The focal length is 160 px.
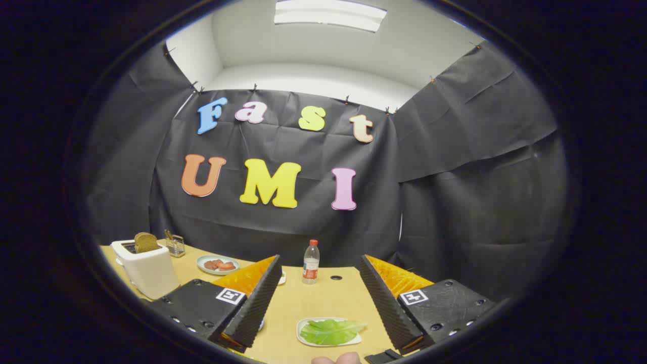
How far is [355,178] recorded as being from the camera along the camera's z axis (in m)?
1.054

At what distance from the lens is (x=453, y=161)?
0.631 m

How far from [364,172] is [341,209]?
1.039 ft

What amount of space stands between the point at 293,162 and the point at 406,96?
5.696ft

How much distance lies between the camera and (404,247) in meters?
0.906

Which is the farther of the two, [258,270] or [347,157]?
[347,157]

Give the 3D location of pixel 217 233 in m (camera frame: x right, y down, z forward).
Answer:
(-0.670, 0.337, 0.774)

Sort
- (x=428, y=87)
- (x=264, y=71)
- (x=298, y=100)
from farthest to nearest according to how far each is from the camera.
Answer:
1. (x=264, y=71)
2. (x=298, y=100)
3. (x=428, y=87)

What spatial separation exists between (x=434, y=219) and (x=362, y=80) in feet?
5.879

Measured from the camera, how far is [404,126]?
1061 mm

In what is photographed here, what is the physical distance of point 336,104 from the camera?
115.5 centimetres

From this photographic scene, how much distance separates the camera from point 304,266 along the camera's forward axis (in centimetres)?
57.2

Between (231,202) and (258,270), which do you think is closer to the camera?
(258,270)

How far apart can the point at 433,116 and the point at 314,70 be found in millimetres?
1415

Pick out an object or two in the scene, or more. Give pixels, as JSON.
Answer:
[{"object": "small wire rack", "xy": [175, 245]}, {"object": "plastic water bottle", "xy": [311, 262]}, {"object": "white toaster", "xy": [147, 270]}, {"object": "small white tray", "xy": [299, 327]}, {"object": "leafy greens", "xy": [331, 331]}]

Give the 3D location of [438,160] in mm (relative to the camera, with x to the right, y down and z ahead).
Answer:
(608, -153, 734)

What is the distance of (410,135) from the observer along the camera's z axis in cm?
99.4

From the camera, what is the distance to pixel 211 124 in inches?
34.20
